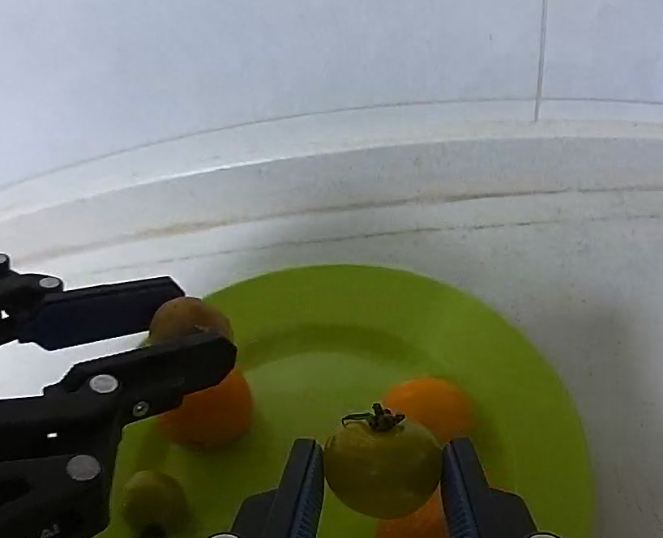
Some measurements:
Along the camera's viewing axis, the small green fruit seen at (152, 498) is 169 millimeters out.
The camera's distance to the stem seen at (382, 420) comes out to 113 millimeters.
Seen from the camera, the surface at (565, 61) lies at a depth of 261 millimeters.
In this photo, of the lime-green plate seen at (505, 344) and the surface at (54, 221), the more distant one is the surface at (54, 221).
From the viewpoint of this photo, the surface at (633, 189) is 300 millimeters away.
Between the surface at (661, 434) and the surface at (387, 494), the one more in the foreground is the surface at (387, 494).
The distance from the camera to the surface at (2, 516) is 71 millimeters.
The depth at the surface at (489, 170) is 301 millimeters.
